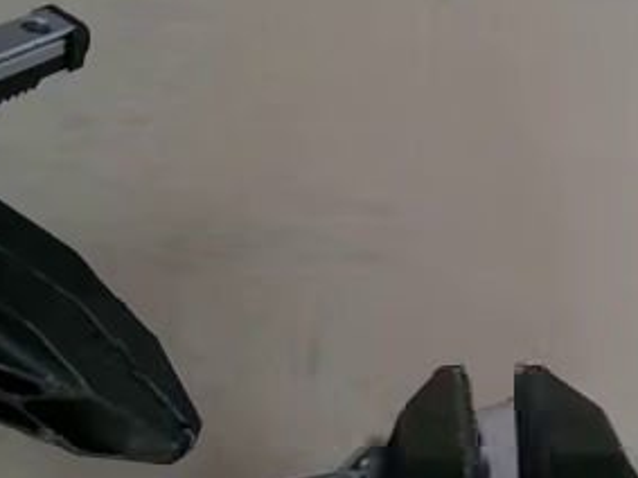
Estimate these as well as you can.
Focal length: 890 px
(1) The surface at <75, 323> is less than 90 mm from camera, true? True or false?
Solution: false
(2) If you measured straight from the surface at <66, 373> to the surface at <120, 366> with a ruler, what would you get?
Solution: 9 mm
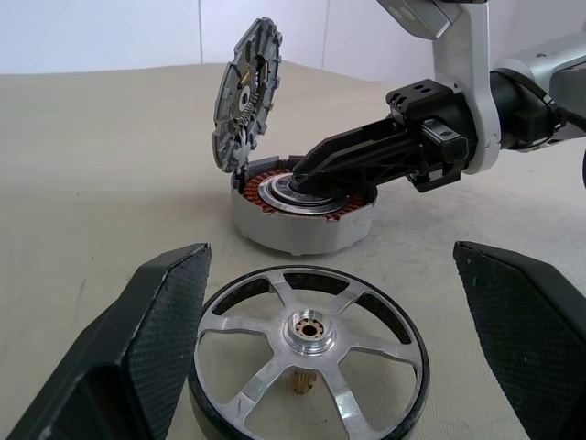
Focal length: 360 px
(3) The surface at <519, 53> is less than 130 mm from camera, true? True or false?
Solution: false
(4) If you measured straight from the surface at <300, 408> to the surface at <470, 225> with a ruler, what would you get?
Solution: 199 mm
